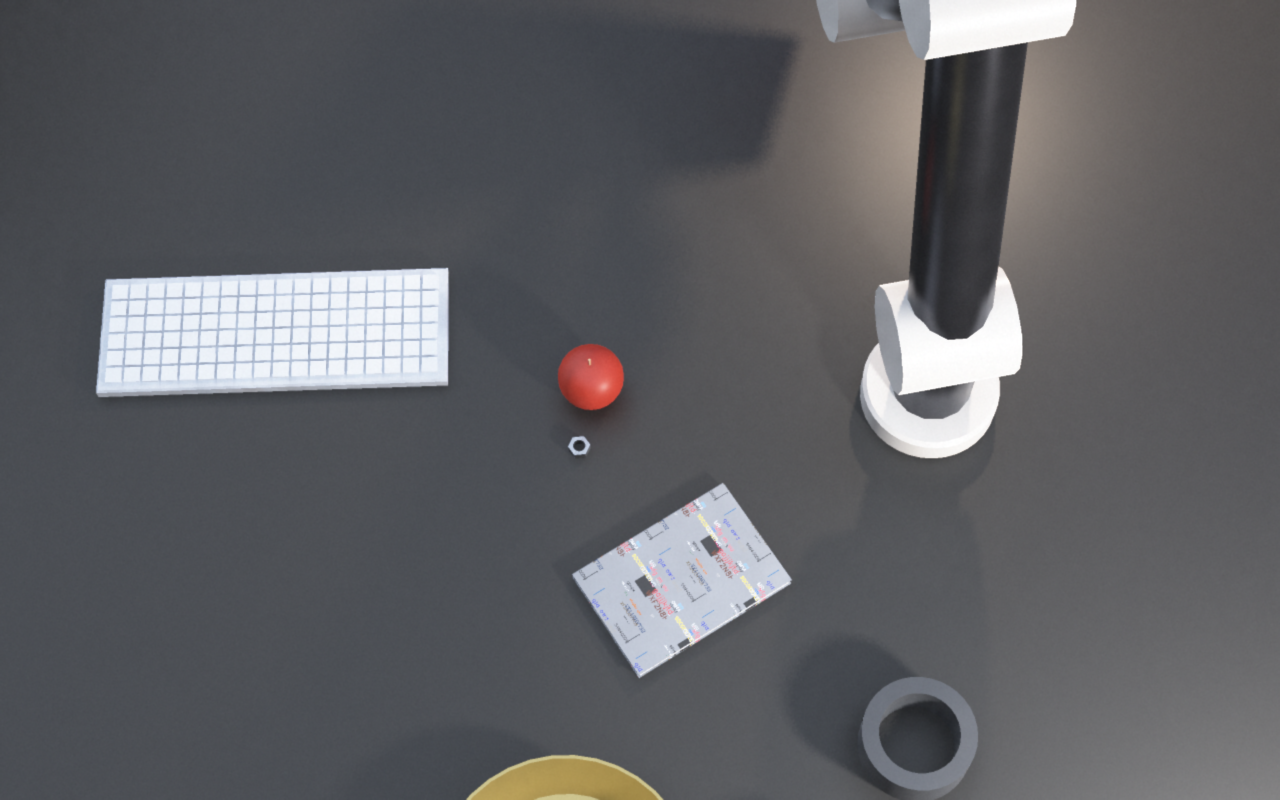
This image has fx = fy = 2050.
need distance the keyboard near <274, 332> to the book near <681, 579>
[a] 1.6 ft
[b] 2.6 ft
a
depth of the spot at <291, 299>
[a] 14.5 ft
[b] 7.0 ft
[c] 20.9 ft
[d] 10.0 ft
b
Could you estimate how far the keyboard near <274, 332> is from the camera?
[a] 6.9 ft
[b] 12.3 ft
a
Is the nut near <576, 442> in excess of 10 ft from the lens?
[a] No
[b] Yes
a
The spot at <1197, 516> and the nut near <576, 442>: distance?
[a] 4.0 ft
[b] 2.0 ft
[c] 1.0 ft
b
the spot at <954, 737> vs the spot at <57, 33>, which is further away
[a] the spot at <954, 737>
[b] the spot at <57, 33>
b
